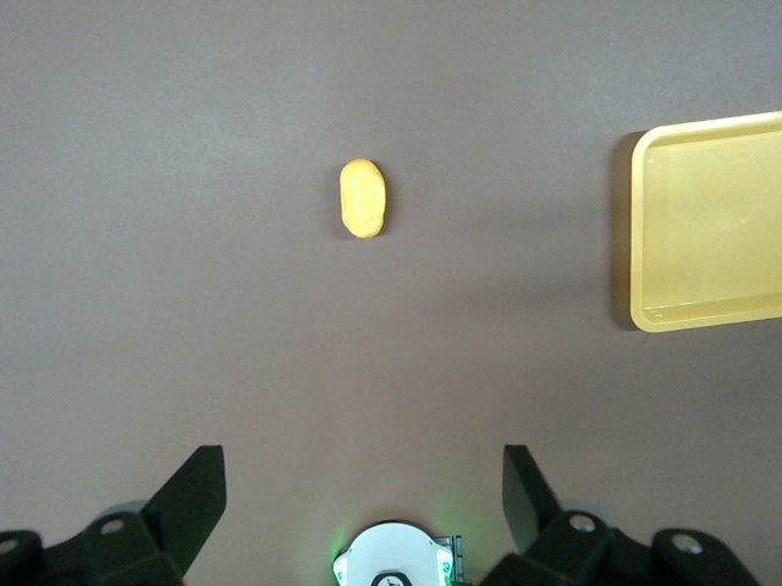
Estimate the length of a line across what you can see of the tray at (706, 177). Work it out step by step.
Physical size ~ 26.0 cm
Edges: (706, 121), (706, 325)
Apparent size = 325 - 121 = 204 px
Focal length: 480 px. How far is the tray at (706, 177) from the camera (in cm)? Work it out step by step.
Distance from the camera = focal length * physical size / apparent size = 480 * 26.0 / 204 = 61.2 cm
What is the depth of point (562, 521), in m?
0.108
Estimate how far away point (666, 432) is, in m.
0.686
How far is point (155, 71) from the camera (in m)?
0.562
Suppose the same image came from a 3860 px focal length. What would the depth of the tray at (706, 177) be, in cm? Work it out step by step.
Distance from the camera = focal length * physical size / apparent size = 3860 * 26.0 / 204 = 492.0 cm
